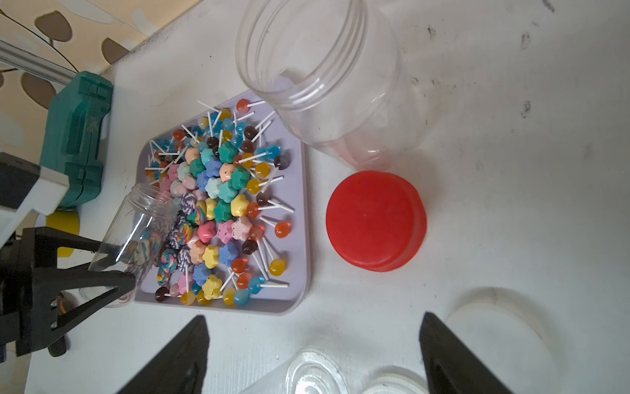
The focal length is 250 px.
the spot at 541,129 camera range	0.159 m.
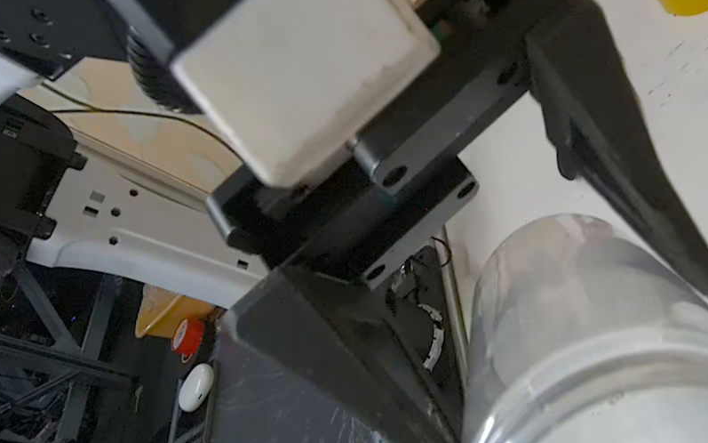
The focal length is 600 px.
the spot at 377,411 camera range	0.170 m.
